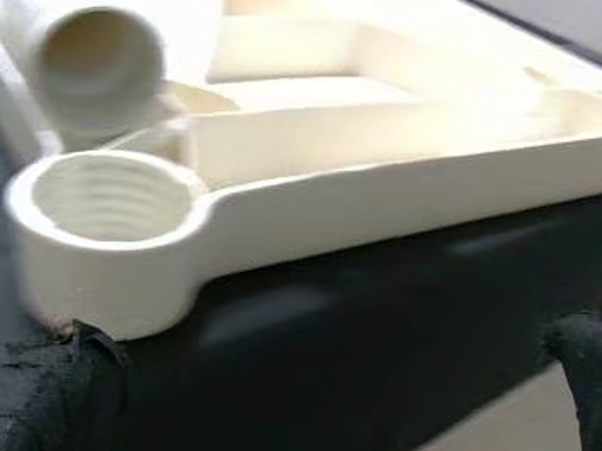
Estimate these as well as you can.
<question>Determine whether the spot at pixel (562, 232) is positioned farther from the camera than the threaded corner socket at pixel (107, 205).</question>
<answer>Yes.</answer>
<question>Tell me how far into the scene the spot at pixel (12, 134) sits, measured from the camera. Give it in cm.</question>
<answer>28.8 centimetres.</answer>
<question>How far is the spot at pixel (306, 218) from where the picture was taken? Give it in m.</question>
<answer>Estimated at 0.253 metres.</answer>
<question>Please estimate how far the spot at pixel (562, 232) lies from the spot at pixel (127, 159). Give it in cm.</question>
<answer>It comes to 22.6 centimetres.</answer>
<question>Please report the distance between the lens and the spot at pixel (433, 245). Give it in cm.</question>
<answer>Maybe 30.1 centimetres.</answer>
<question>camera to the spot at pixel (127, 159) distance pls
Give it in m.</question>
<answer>Maybe 0.225 metres.</answer>
